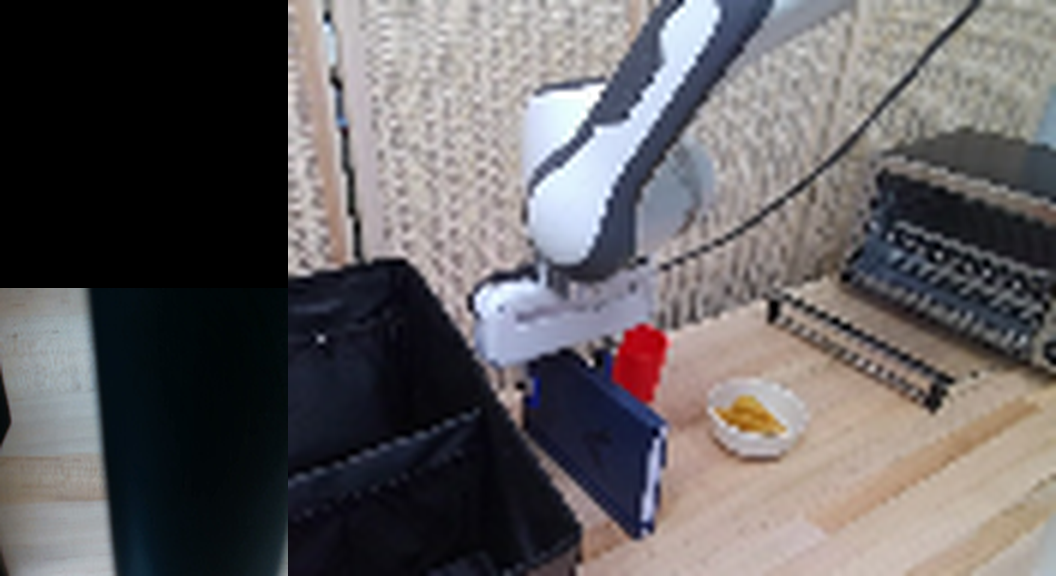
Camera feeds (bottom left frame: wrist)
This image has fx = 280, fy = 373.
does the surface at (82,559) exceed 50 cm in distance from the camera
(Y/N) N
